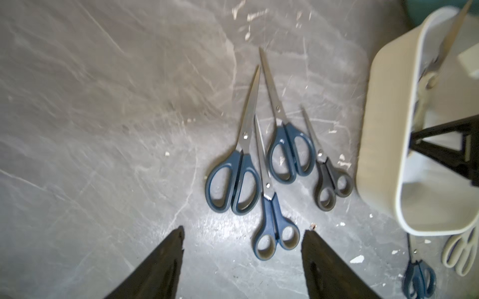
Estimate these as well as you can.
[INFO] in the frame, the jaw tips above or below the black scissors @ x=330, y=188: below
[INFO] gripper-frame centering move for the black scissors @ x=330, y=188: right 12.3 cm, then down 6.5 cm
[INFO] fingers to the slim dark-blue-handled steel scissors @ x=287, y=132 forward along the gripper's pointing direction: 13.1 cm
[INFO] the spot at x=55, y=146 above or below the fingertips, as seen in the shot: above
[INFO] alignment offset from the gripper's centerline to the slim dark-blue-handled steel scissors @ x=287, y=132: right 5.8 cm, then up 0.7 cm
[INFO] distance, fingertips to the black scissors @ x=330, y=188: 18.2 cm
